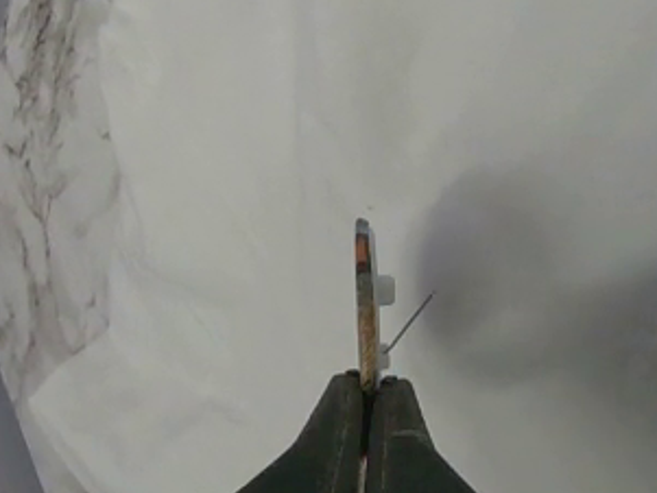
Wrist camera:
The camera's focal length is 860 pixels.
How far from the camera would you say the spot at (x=236, y=38) is?
(A) 12.3 cm (B) 22.8 cm (C) 42.4 cm
Answer: B
Could you figure out which of the spot at (x=524, y=147) and the spot at (x=147, y=22) is farther away?
(A) the spot at (x=147, y=22) (B) the spot at (x=524, y=147)
Answer: A
Taking depth into account, what's the distance between the spot at (x=321, y=31) and the spot at (x=302, y=249)?
(A) 10.1 cm (B) 5.8 cm
Answer: B
Answer this for the image: the spot at (x=321, y=31) closer to the camera than the spot at (x=94, y=424)?
(A) Yes (B) No
Answer: A
Distance from camera to the spot at (x=302, y=249): does it exceed 14 cm?
(A) No (B) Yes
Answer: B
Could you estimate how far the spot at (x=455, y=286) is from the camera?
(A) 18.0 cm (B) 9.4 cm
Answer: A
Length of the straight line joining the spot at (x=236, y=38) and the spot at (x=455, y=286)?
(A) 15.5 cm (B) 9.4 cm
Answer: B
